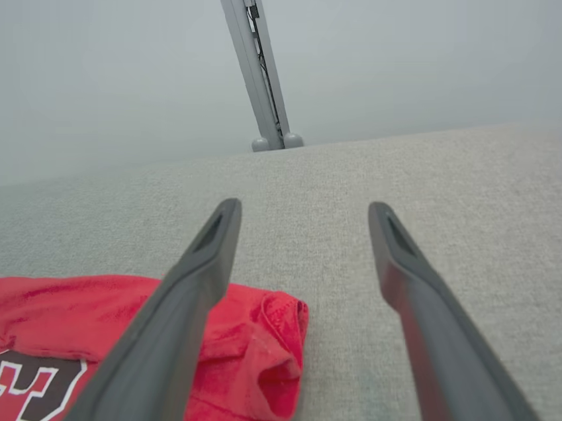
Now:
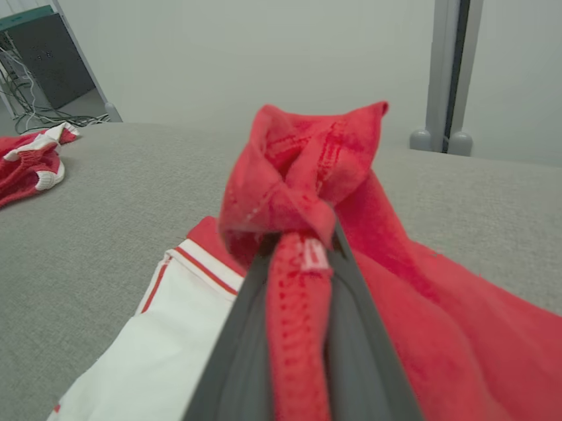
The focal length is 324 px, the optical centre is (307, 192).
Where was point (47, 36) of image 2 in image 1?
out of view
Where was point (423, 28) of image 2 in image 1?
[228, 52]
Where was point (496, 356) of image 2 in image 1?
hidden
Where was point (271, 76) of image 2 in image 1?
[107, 117]
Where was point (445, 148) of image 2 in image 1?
[282, 147]
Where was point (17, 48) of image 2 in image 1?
out of view
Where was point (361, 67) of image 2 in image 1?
[188, 94]
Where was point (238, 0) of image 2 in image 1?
[51, 51]
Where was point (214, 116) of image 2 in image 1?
[62, 169]
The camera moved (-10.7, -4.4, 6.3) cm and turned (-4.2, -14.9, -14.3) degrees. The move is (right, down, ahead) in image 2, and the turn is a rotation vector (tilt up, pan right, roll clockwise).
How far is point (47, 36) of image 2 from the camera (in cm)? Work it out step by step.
In image 1: out of view, so can't triangulate
Depth by eye ≈ 170.2 cm
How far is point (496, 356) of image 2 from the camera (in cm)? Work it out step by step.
In image 1: hidden, so can't triangulate
Depth by eye ≈ 14.9 cm
